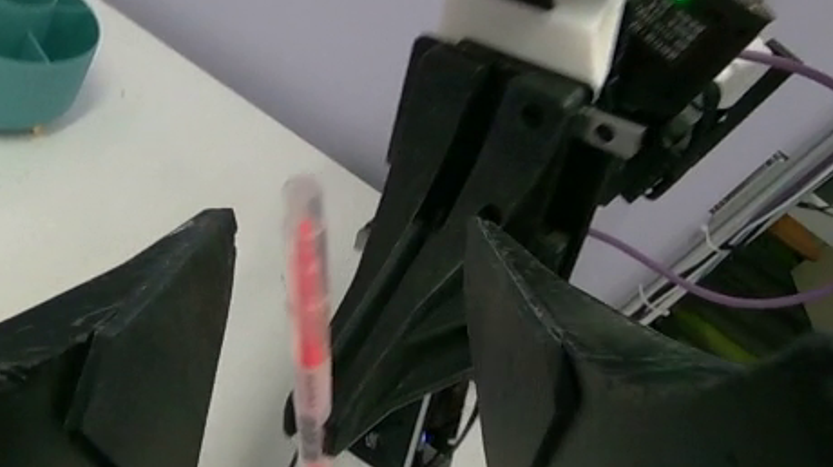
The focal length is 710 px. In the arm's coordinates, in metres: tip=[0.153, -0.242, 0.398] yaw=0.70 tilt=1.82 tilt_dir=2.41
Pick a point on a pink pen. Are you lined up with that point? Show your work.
Pink pen: pixel (306, 266)
Spot straight below the gripper: (318, 266)
Error right in the image ≈ -0.003 m
Error up in the image ≈ -0.002 m
Image right, in the arm's axes = (cos(yaw), sin(yaw)) = (cos(0.70), sin(0.70)) = (0.765, 0.644)
Image up, in the arm's axes = (-sin(yaw), cos(yaw)) = (-0.644, 0.765)
Move = error right · image right + error up · image up = -0.003 · (0.765, 0.644) + (-0.002) · (-0.644, 0.765) = (-0.001, -0.003) m
Goal = tip + move = (0.153, -0.242) + (-0.001, -0.003) = (0.152, -0.245) m
Distance to move = √((-0.001)² + (-0.003)²) = 0.003 m
Lined up (within 0.02 m)? 0.003 < 0.02, so yes
